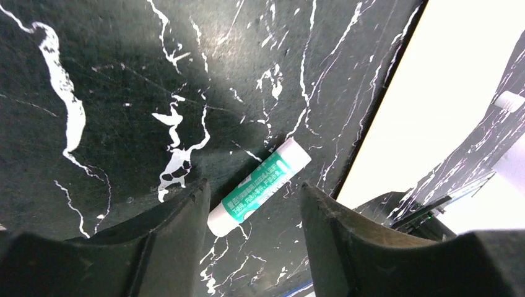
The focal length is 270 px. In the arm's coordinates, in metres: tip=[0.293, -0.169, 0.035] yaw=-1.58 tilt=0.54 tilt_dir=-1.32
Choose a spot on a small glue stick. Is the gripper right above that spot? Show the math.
Small glue stick: pixel (288, 159)
Going straight down, the gripper lands at: (237, 161)
Error right in the picture ~ 0.029 m
Error up in the picture ~ -0.002 m
Picture right, in the arm's axes = (cos(yaw), sin(yaw)) = (cos(-1.58), sin(-1.58)) = (-0.009, -1.000)
Picture up, in the arm's axes = (-sin(yaw), cos(yaw)) = (1.000, -0.009)
Move = error right * picture right + error up * picture up = 0.029 * (-0.009, -1.000) + (-0.002) * (1.000, -0.009) = (-0.002, -0.029) m
New position = tip + move = (0.293, -0.169) + (-0.002, -0.029) = (0.291, -0.198) m
Length of the move = sqrt((-0.002)**2 + (-0.029)**2) = 0.029 m
Lined up (within 0.02 m)? 0.029 >= 0.02, so no
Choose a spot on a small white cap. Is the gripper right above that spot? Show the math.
Small white cap: pixel (223, 223)
Going straight down, the gripper lands at: (237, 161)
Error right in the picture ~ -0.018 m
Error up in the picture ~ -0.037 m
Picture right, in the arm's axes = (cos(yaw), sin(yaw)) = (cos(-1.58), sin(-1.58)) = (-0.009, -1.000)
Picture up, in the arm's axes = (-sin(yaw), cos(yaw)) = (1.000, -0.009)
Move = error right * picture right + error up * picture up = -0.018 * (-0.009, -1.000) + (-0.037) * (1.000, -0.009) = (-0.037, 0.018) m
New position = tip + move = (0.293, -0.169) + (-0.037, 0.018) = (0.256, -0.151) m
Length of the move = sqrt((-0.037)**2 + 0.018**2) = 0.041 m
Lined up (within 0.02 m)? 0.041 >= 0.02, so no
